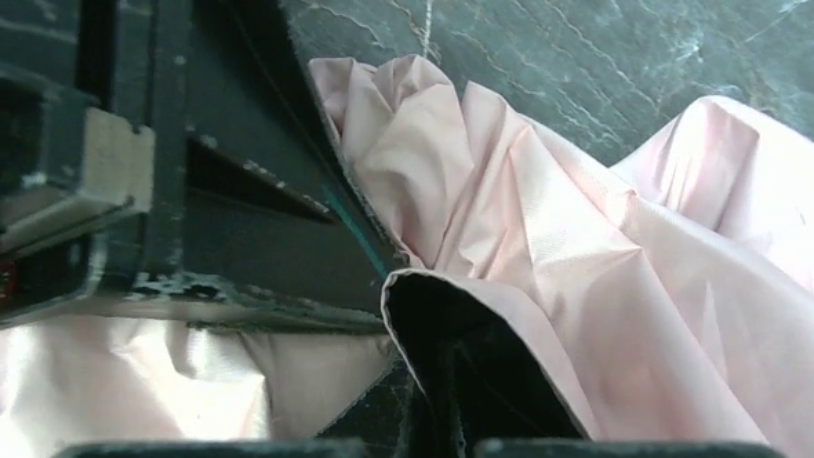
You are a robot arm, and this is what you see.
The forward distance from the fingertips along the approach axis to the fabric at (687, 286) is 0.4 inches.
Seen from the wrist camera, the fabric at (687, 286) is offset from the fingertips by 2.8 inches to the right.
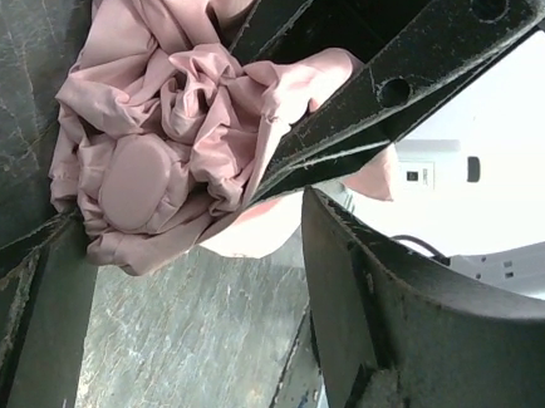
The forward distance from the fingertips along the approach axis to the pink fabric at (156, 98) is 0.3 inches.
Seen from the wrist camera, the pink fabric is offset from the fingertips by 0.4 inches to the left.
